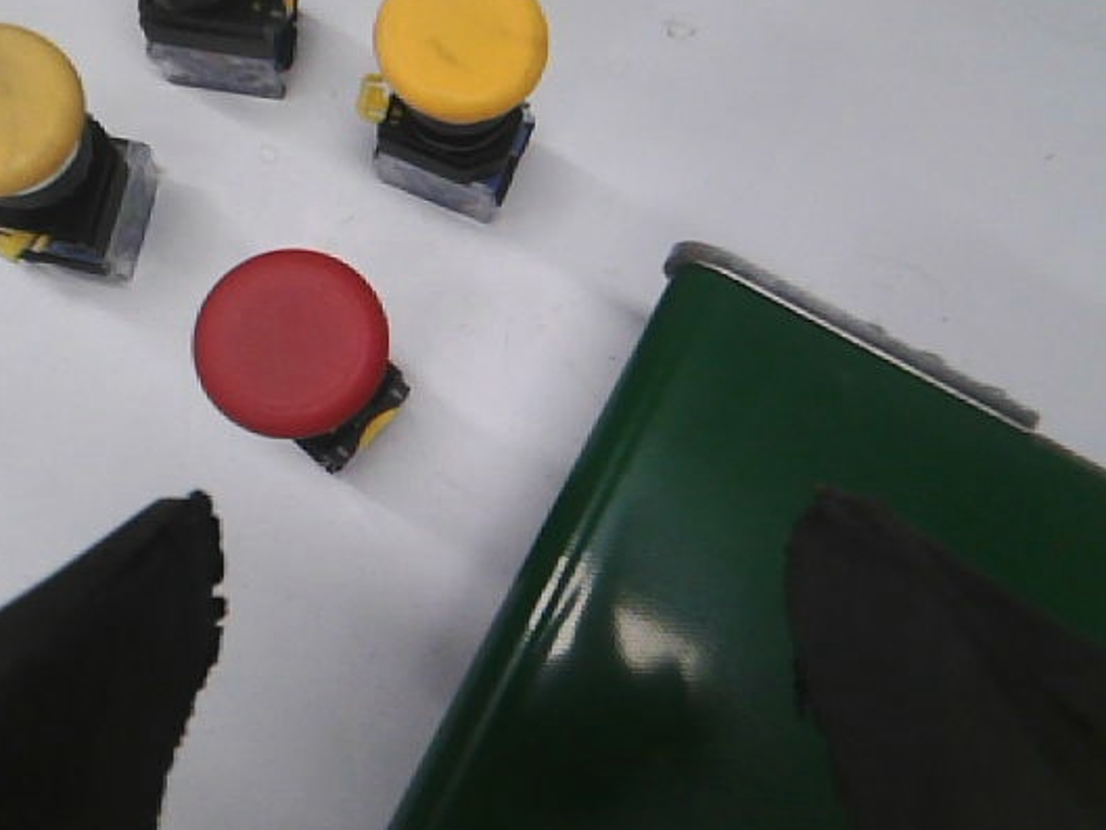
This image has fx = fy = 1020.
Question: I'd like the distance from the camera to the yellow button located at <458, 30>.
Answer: Roughly 22cm.

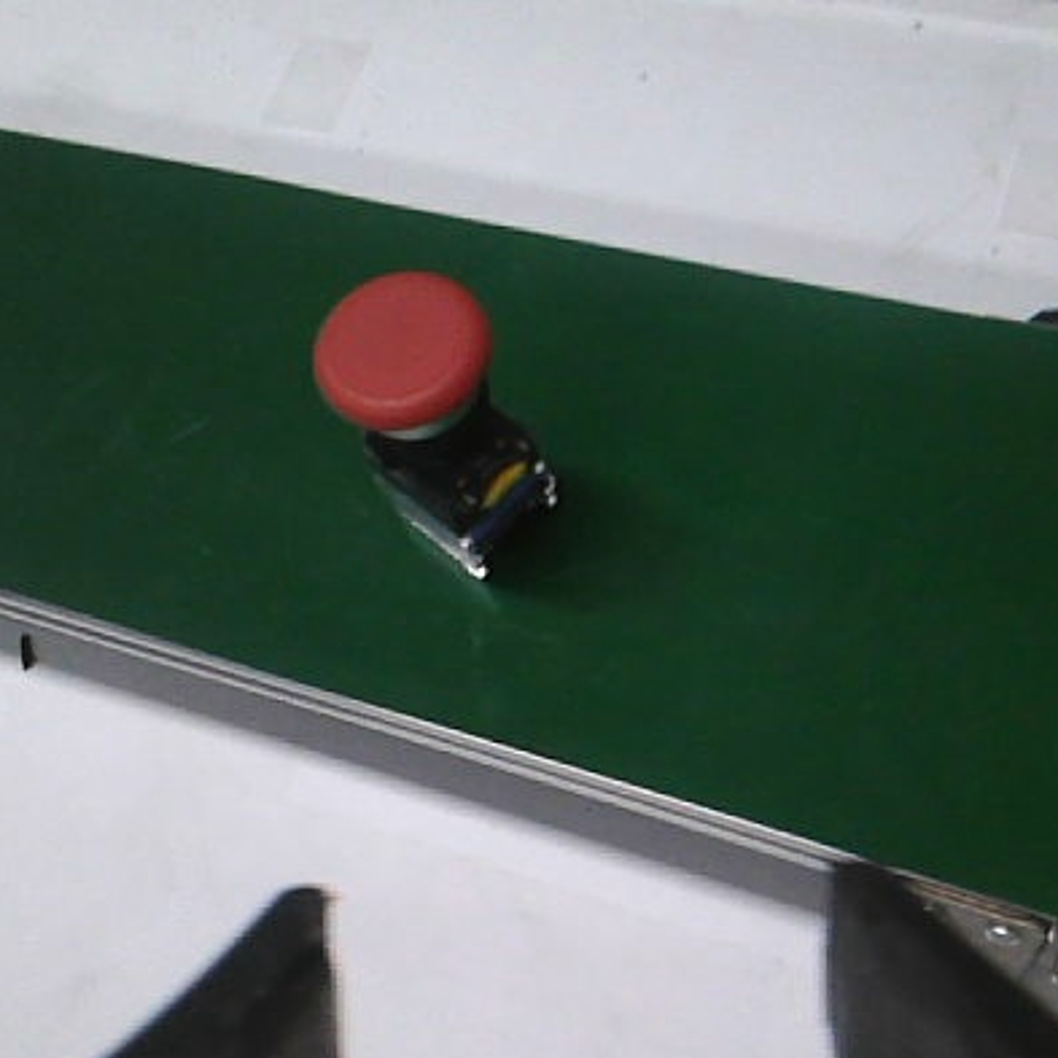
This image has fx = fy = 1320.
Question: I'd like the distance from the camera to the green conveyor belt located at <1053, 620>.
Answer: Roughly 30cm.

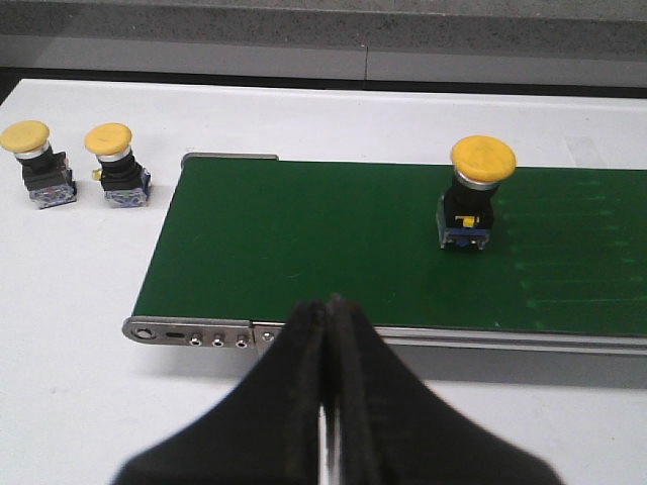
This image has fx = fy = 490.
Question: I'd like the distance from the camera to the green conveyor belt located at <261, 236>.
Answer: Roughly 35cm.

